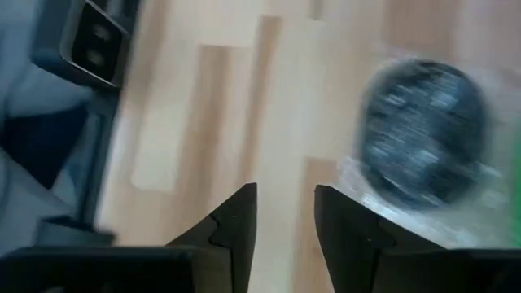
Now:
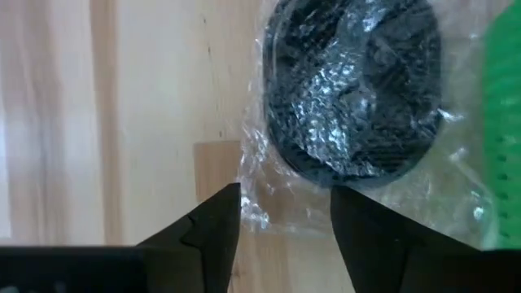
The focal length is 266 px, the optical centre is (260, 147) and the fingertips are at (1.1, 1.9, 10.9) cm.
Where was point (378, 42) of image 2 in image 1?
[446, 116]
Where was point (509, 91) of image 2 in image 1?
out of view
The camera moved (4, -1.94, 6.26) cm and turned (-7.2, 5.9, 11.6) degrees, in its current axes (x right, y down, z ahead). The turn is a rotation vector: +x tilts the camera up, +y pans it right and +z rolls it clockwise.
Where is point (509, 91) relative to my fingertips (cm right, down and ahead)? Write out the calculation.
In image 1: out of view, so can't triangulate
Estimated depth ≈ 10.0 cm
Right of the camera = (x - centre x) * depth / focal length = (509 - 260) * 10.0 / 266 = 9.4 cm
Down from the camera = (y - centre y) * depth / focal length = (91 - 147) * 10.0 / 266 = -2.1 cm
Offset = (right, down, depth) - fingertips = (9.4, -2.1, 10.0) - (1.1, 1.9, 10.9) = (8.3, -4.0, -0.9) cm
Between the fingers? no
